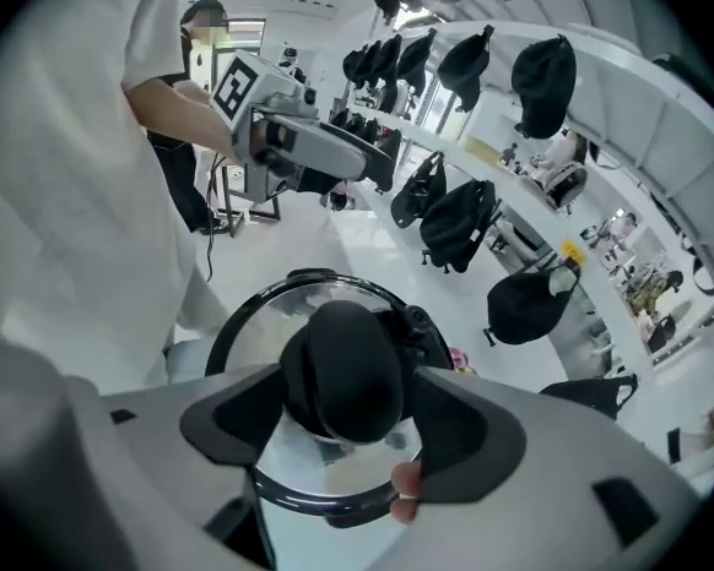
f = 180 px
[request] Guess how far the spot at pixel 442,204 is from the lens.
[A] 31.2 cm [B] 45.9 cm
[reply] B
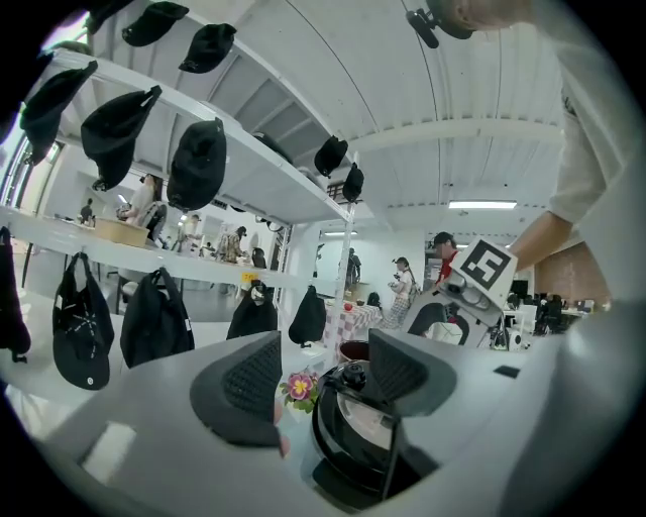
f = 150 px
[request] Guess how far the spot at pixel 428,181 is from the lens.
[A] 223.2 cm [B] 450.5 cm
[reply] A
